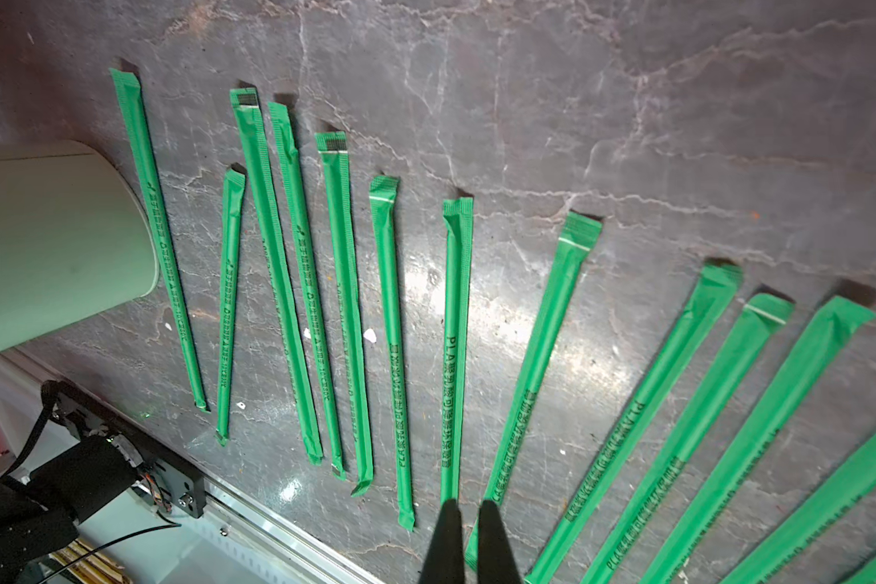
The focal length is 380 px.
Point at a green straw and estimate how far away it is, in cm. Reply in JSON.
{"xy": [129, 92], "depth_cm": 21.6}
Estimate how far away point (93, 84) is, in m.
0.229
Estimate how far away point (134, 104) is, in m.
0.218
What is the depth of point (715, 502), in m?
0.187
